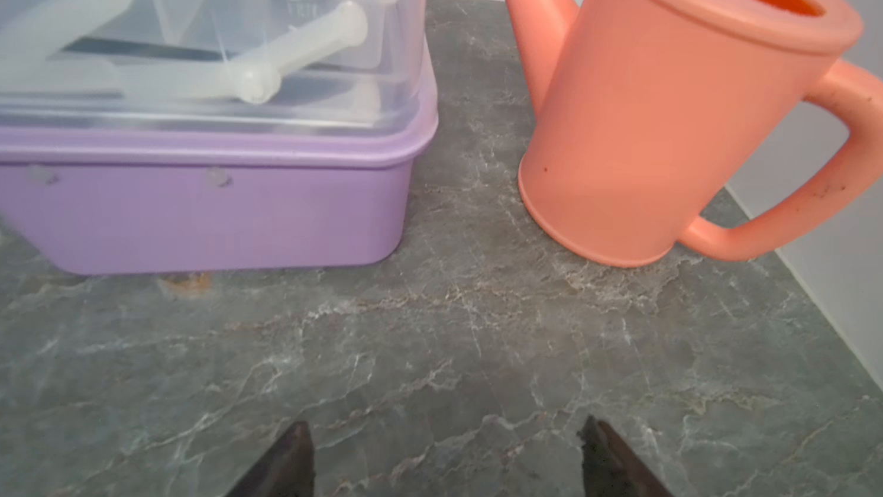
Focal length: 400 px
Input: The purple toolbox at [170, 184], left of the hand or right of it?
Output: For the purple toolbox at [170, 184], it's left.
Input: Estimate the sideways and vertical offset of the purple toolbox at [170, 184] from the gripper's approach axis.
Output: Move the gripper 0.091 m left and 0.040 m up.
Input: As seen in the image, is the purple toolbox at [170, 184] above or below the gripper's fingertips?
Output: In the image, the purple toolbox at [170, 184] is above the gripper's fingertips.
